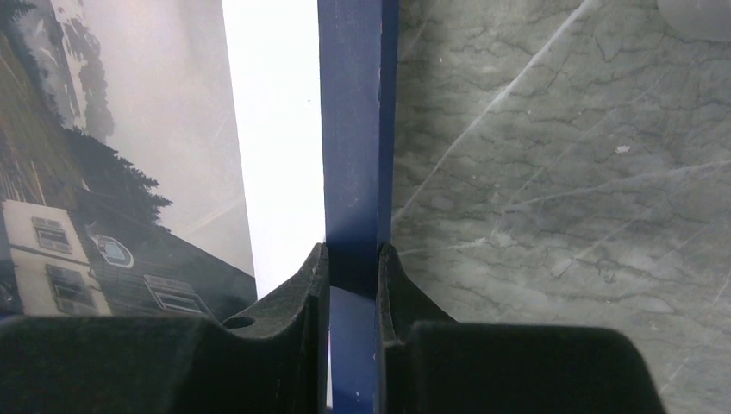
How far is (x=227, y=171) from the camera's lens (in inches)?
7.00

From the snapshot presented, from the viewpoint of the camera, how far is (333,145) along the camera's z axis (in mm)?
123

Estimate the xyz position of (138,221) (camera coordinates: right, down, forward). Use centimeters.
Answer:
(-13.5, 0.9, 21.4)

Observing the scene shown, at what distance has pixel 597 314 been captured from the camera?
0.17m

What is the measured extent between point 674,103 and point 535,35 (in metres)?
0.06

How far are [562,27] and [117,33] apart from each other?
7.18 inches

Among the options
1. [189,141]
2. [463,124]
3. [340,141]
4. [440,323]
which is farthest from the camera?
[189,141]

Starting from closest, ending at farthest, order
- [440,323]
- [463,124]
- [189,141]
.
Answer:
1. [440,323]
2. [463,124]
3. [189,141]

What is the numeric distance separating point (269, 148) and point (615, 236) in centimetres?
15.3

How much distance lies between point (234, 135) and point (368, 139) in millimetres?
78

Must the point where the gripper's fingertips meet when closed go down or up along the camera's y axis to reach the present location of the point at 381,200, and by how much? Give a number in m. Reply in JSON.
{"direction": "up", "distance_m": 0.020}

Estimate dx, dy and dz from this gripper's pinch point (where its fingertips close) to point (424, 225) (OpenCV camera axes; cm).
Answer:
(3.1, -0.9, 3.1)

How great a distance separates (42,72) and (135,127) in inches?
2.30

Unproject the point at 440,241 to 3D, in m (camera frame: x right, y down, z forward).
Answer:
(0.033, 0.018, 0.182)

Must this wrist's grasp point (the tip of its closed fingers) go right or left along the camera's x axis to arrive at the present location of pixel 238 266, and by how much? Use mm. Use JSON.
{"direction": "left", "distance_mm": 66}

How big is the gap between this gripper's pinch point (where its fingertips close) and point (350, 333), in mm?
34

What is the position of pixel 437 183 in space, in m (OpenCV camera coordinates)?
(0.029, -0.010, 0.169)

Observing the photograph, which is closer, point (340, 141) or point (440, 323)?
point (440, 323)

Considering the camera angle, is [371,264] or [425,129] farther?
[425,129]

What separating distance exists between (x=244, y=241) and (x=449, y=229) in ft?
0.34

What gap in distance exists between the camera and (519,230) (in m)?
0.17

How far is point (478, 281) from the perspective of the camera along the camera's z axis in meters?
0.18

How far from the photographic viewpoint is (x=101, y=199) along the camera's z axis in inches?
8.51

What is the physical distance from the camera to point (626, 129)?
139mm

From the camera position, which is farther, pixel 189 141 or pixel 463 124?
pixel 189 141

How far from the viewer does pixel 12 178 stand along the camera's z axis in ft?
0.77

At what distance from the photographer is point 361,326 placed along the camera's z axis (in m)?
0.15
